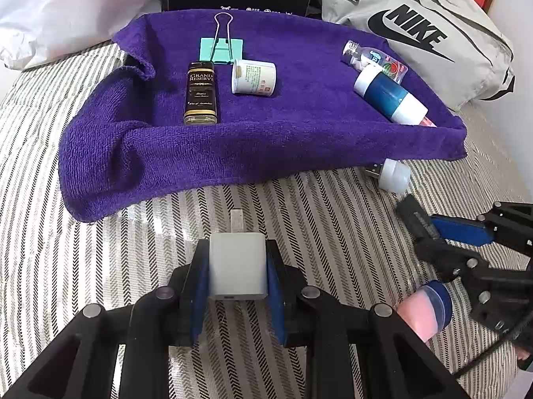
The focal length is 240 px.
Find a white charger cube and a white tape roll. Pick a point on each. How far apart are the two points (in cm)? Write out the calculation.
White charger cube: pixel (236, 255), depth ≈ 10.1 cm
White tape roll: pixel (252, 77), depth ≈ 16.9 cm
Difference in the image plane ≈ 11.1 cm
Depth difference = 16.9 - 10.1 = 6.8 cm
Straight-line distance = √(difference in the image plane² + depth difference²) = √(11.1² + 6.8²) = 13.0 cm
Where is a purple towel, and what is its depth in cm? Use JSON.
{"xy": [129, 148], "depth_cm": 11.3}
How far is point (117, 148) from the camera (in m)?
0.11
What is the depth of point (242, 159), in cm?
13.5
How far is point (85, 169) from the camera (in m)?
0.10
